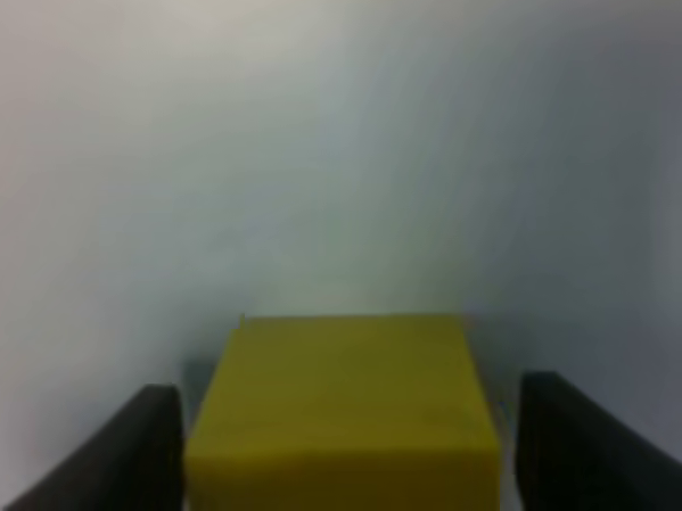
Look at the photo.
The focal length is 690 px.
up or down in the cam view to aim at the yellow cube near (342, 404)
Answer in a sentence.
For pointing at the yellow cube near (342, 404), the required shift in the wrist image is up.
